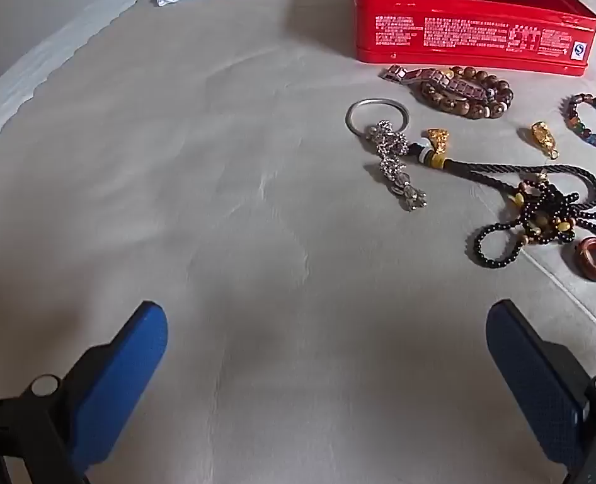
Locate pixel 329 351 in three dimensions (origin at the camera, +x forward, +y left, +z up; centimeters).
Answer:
(17.5, -1.4, -5.1)

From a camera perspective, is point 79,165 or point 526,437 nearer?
point 526,437

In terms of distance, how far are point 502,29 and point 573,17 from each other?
0.258 ft

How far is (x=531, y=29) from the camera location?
266 millimetres

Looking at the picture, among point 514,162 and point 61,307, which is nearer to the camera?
point 61,307

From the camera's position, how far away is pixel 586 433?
0.177 feet

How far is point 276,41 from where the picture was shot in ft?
1.220

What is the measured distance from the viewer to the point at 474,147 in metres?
0.243

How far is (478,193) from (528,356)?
16.1 centimetres

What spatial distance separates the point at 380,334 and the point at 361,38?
263 mm

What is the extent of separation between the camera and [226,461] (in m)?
0.149

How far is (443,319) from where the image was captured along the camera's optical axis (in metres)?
0.175

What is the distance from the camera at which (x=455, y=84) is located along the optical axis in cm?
27.8

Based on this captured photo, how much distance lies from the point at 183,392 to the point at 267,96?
23.7 centimetres

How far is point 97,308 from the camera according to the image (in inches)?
7.96

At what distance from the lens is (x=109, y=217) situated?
0.799 feet

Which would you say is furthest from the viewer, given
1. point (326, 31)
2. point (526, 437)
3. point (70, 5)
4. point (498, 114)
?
point (70, 5)

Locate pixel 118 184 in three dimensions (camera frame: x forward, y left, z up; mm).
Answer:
(263, 134, 40)

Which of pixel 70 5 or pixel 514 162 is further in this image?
pixel 70 5

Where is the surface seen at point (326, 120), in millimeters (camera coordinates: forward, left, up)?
(276, -20, 89)

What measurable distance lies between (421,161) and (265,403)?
173 mm

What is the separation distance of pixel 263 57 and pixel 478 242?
0.275 metres

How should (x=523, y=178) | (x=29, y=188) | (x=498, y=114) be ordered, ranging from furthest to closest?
(x=29, y=188) > (x=498, y=114) > (x=523, y=178)
